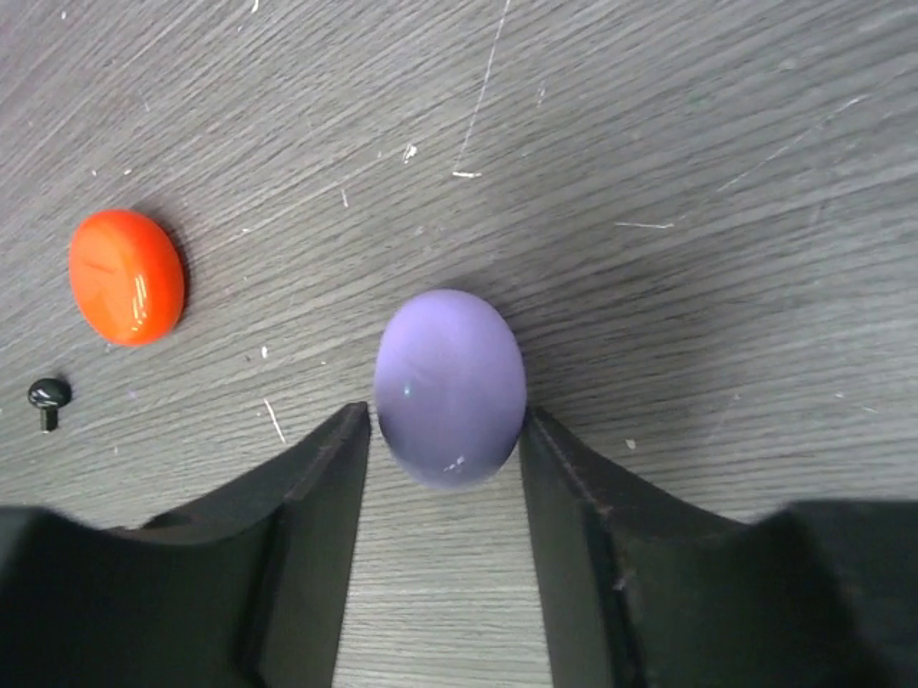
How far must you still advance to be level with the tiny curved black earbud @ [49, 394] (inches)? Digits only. 2.6
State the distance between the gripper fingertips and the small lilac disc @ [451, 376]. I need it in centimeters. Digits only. 2.6
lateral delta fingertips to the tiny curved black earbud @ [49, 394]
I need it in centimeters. left 18.1
